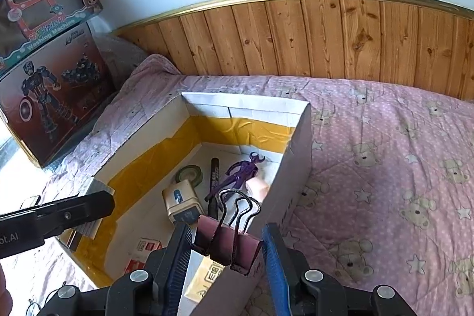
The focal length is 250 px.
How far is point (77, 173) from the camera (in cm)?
54.5
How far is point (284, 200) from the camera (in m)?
0.26
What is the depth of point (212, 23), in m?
0.60
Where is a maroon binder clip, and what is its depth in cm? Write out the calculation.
Location: (226, 245)
Edges: (206, 215), (260, 241)
Size in the image = √((260 − 206)² + (241 − 215)²) = 60 px
True size ≈ 2.9 cm
Depth = focal length × true size / size in the image = 250 × 2.9 / 60 = 12.1 cm
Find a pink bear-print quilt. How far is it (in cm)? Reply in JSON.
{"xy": [414, 193], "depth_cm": 28.2}
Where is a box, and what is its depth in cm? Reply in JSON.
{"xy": [46, 6], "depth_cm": 54.7}
